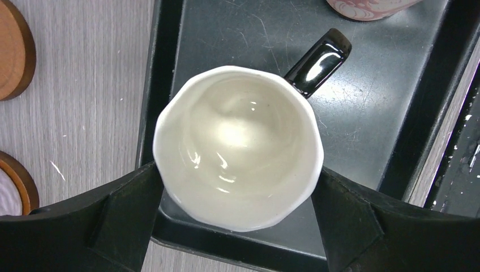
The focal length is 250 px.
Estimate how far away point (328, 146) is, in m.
0.226
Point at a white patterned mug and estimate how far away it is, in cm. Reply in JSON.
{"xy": [239, 149], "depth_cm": 14.1}
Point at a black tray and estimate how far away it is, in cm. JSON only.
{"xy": [380, 102], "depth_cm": 21.2}
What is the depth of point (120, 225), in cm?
9.5
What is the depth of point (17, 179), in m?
0.260
